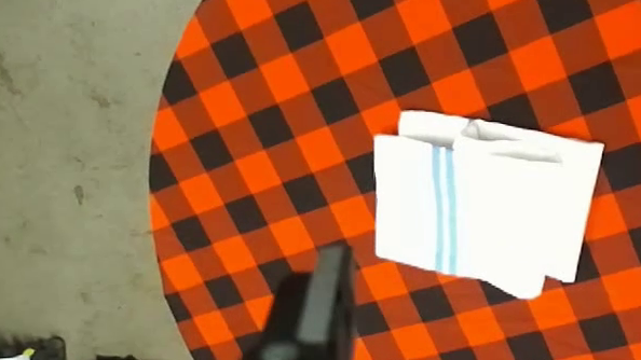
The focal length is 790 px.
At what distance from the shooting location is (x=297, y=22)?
0.775 metres

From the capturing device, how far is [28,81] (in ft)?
6.503

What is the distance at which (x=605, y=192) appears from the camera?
0.714 m

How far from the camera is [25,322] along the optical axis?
92.31 inches

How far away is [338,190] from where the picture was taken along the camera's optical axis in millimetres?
833

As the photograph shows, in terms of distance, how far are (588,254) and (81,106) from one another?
4.828 ft

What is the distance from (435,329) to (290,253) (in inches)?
7.12

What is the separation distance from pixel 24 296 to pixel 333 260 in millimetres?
2322

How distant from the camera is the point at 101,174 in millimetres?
2008

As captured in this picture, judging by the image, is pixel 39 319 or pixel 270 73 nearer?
pixel 270 73

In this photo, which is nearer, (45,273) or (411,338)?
(411,338)

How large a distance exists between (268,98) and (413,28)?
177 millimetres

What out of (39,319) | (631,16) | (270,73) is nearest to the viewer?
(631,16)

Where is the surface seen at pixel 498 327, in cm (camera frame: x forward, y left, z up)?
(82.1, -18.8, -15.6)

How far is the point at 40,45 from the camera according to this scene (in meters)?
1.925

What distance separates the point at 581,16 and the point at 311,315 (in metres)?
0.600

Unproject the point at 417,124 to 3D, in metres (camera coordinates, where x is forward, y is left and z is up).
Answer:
(0.761, -0.094, 0.054)

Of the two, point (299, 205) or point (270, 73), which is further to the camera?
point (299, 205)

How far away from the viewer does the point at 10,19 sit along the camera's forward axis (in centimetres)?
193.1

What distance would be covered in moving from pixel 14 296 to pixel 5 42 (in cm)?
74.8

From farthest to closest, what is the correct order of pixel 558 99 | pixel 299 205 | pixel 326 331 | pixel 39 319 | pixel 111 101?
pixel 39 319, pixel 111 101, pixel 299 205, pixel 558 99, pixel 326 331

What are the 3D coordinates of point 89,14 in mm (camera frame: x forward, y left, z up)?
(1834, 506, 367)

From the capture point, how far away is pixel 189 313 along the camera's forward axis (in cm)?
99.0
